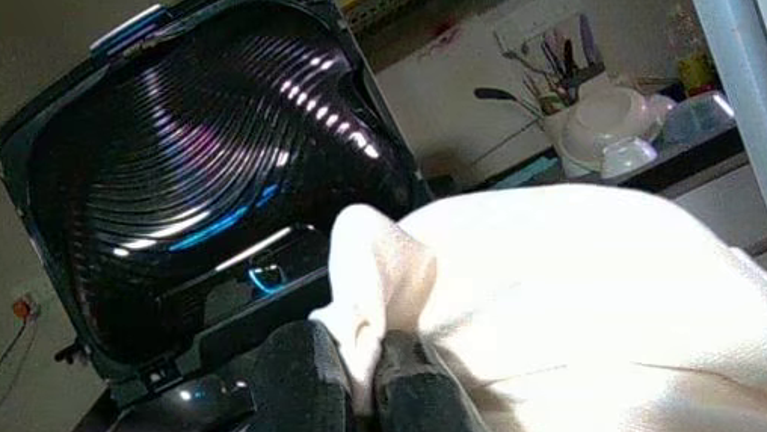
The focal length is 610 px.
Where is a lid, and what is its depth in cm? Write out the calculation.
Location: (180, 174)
Endpoints: (41, 256), (378, 92)
Size in the image = √((378 − 41)² + (256 − 92)²) = 375 px
Actual size ≈ 44.6 cm
Distance = focal length × actual size / size in the image = 610 × 44.6 / 375 = 72.5 cm
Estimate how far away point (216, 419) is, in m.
0.74
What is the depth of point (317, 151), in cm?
68.1
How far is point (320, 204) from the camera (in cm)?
68.0
